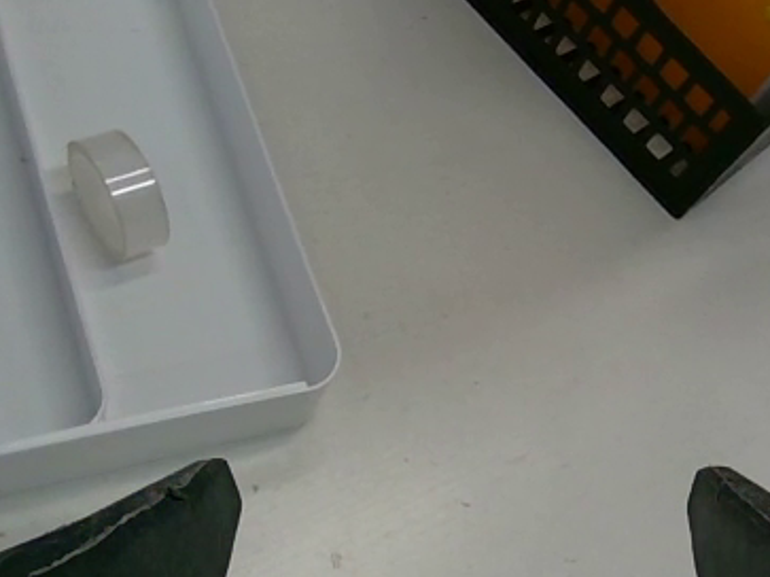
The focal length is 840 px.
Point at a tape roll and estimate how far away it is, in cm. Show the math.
Pixel: (115, 181)
Endpoints: (100, 135), (140, 256)
Size in the image = sqrt((140 - 100)**2 + (256 - 135)**2) = 127 px
True size ~ 5.0 cm
Depth = focal length * true size / size in the image = 840 * 5.0 / 127 = 33.1 cm
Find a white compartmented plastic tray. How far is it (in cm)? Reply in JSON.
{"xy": [30, 30], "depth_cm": 39.6}
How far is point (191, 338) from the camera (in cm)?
36.3
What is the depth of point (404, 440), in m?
0.385
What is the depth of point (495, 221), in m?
0.463
